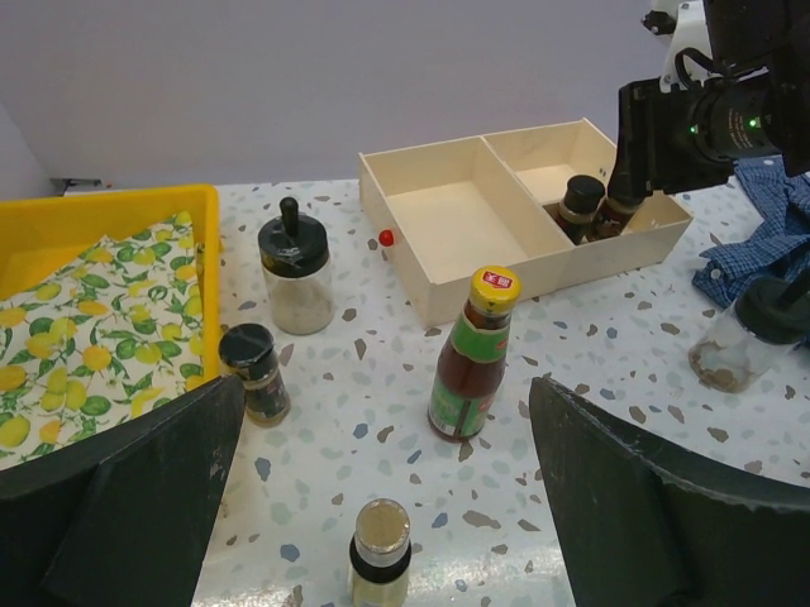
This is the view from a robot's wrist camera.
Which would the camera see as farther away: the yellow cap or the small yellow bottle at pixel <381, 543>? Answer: That would be the yellow cap.
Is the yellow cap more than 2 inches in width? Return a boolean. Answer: False
